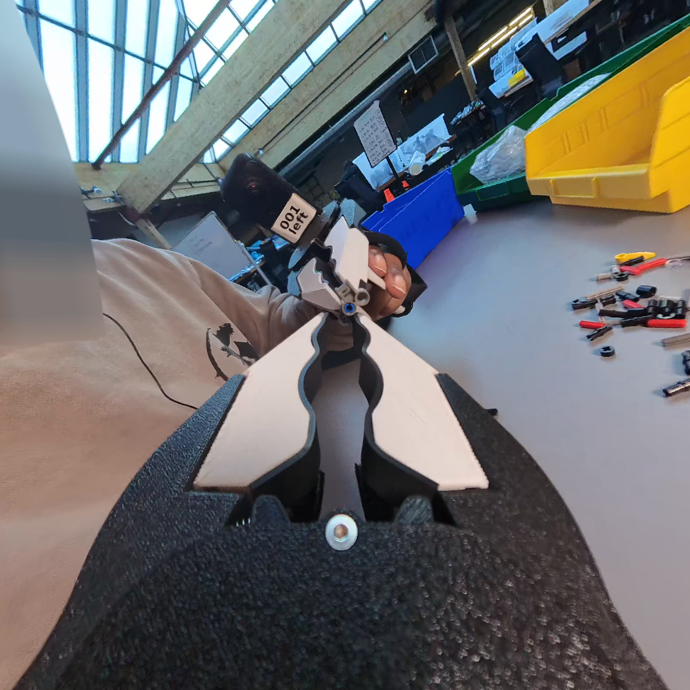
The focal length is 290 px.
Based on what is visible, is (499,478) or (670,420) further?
(670,420)

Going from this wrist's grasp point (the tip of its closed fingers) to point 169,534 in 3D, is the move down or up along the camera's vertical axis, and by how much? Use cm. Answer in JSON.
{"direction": "down", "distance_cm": 5.0}

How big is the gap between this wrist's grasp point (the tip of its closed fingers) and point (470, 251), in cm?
39.2

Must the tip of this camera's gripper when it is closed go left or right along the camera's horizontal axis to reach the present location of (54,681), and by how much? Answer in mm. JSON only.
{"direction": "left", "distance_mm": 40}

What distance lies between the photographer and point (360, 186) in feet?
10.10

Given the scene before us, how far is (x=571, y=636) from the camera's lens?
0.133 ft

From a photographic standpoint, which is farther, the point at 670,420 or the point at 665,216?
the point at 665,216

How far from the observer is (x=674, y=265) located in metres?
0.22

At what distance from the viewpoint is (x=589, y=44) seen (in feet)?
8.07

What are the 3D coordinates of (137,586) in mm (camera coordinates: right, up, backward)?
(-32, -37, -45)

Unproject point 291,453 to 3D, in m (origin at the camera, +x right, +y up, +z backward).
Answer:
(-0.013, -0.026, -0.070)

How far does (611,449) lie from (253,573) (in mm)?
185

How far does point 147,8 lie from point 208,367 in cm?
666.7

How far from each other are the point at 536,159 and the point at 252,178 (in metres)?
0.40

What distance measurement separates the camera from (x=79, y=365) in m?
0.22

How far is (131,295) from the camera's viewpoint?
29.0 cm

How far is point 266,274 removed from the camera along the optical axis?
385.2 cm

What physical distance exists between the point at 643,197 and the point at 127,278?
1.662ft

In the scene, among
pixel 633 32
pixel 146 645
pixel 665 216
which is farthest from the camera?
pixel 633 32

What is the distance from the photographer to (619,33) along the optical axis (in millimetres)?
3274

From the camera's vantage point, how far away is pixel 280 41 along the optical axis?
166.41 inches

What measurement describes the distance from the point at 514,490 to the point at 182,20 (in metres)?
7.11

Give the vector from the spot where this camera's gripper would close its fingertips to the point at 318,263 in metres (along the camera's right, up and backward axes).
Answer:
(-0.021, 0.050, -0.074)

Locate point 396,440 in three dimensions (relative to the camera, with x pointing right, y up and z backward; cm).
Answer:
(1.3, -2.4, -7.3)

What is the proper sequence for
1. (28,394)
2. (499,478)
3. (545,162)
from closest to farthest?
1. (499,478)
2. (28,394)
3. (545,162)

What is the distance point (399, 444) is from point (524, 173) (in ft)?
1.80

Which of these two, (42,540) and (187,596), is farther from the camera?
(42,540)
